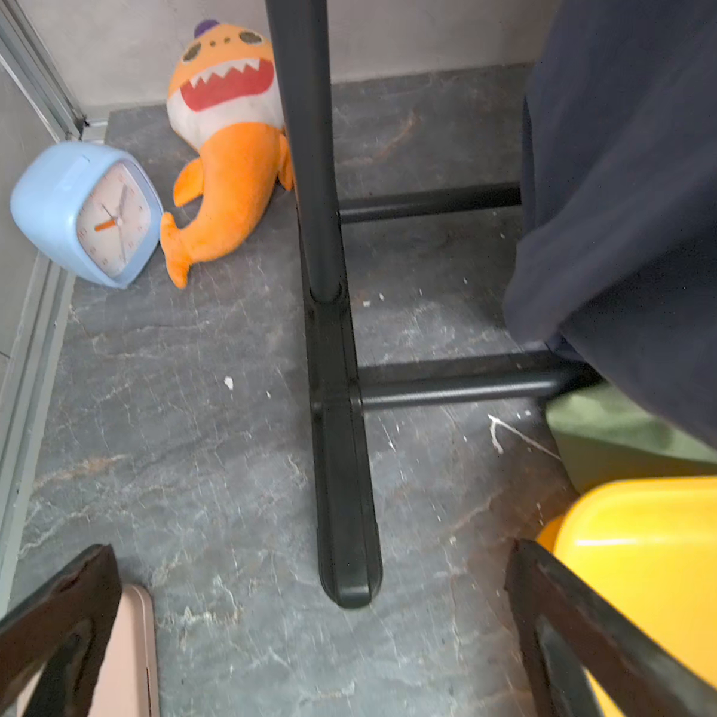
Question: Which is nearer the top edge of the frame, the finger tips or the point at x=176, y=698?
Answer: the finger tips

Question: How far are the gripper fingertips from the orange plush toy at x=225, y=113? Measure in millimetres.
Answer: 340 millimetres

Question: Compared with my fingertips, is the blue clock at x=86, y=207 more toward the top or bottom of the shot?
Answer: top

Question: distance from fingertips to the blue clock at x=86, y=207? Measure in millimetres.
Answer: 302 millimetres

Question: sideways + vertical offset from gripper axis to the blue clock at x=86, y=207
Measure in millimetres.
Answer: left 168 millimetres; up 37 millimetres

